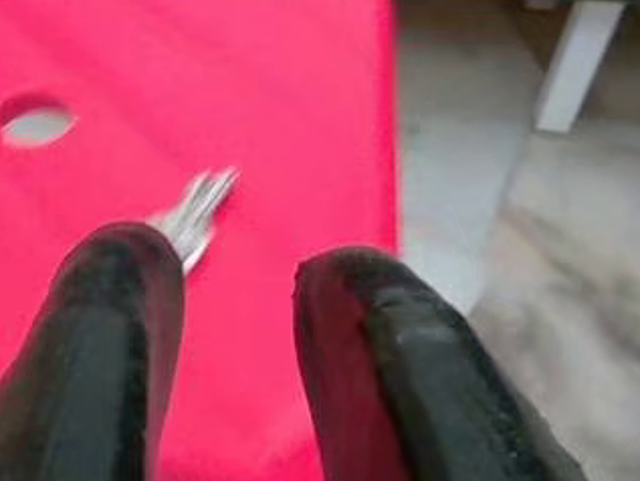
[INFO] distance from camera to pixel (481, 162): 37.0 inches
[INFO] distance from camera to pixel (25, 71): 11.6 inches
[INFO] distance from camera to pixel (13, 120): 11.3 inches
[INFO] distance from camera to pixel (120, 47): 12.2 inches
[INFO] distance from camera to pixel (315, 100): 11.8 inches
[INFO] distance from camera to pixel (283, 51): 12.5 inches
